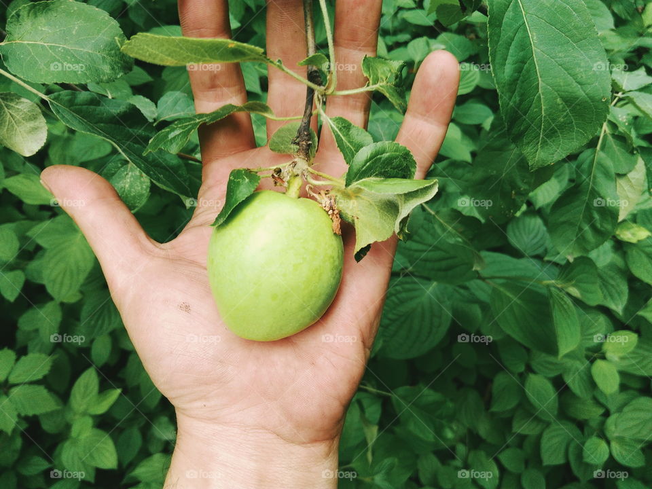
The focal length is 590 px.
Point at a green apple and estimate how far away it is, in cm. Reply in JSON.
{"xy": [274, 266], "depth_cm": 24.3}
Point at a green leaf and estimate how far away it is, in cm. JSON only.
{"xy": [189, 50], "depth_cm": 21.1}
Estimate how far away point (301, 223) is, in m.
0.248
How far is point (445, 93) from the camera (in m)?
0.293
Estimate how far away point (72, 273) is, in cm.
33.6
